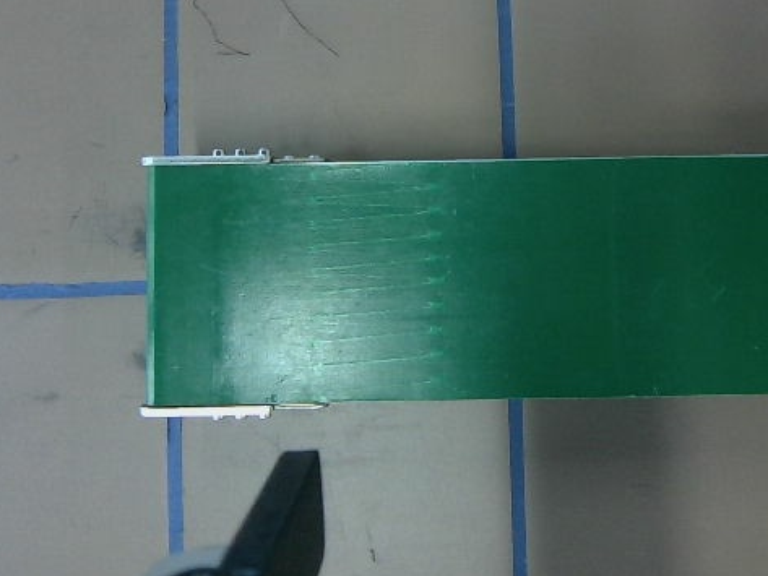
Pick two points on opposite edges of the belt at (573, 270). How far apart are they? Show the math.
Physical size: about 14.8 cm
Opposite edges: (573, 159), (574, 396)
Apparent size = sqrt((574 - 573)^2 + (396 - 159)^2) = 237 px
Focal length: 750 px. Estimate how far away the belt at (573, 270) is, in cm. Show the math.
Depth = focal length * physical size / apparent size = 750 * 14.8 / 237 = 46.8 cm
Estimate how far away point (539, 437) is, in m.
0.533
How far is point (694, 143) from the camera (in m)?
0.543
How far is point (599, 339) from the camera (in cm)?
46.8
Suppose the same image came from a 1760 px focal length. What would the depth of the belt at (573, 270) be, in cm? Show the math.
Depth = focal length * physical size / apparent size = 1760 * 14.8 / 237 = 109.9 cm
